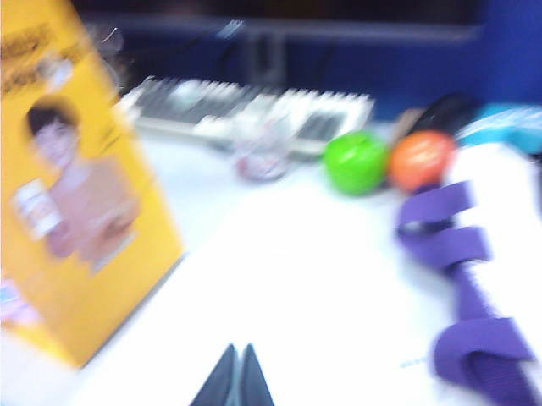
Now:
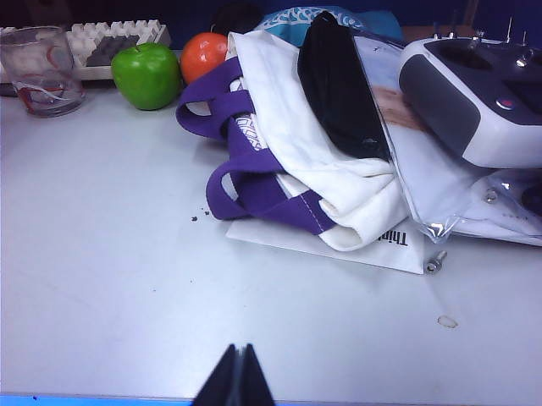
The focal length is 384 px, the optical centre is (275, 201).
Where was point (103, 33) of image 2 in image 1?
[315, 104]
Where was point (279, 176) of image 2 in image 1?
[525, 364]
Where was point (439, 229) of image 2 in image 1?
out of view
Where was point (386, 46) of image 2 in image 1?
out of view
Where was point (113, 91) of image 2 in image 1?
[314, 164]
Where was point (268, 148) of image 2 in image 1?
[512, 318]
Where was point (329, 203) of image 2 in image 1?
out of view
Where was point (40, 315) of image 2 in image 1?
out of view
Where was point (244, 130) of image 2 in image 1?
[478, 281]
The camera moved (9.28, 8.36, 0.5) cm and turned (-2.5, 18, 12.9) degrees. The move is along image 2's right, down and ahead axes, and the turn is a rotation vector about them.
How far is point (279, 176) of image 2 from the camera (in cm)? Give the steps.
Same point in image 1: (525, 364)
Lens distortion: small
Corrected for the turn = (525, 364) rotated by (2.5, -18, -12.9) degrees = (399, 285)
Parallax in x = 399 - 279 = 120 px
Pixels from centre = 399 - 275 = 124 px
Depth = (focal length × move right - pixels from centre × move ahead) / parallax = (384 × 9.28 - 124 × 0.5) / 120 = (3563.52 - 62) / 120 = 3501.52 / 120 = 29.2 cm
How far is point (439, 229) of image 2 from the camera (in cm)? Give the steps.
Same point in image 1: out of view, so can't triangulate
Estimated depth ≈ 26.7 cm
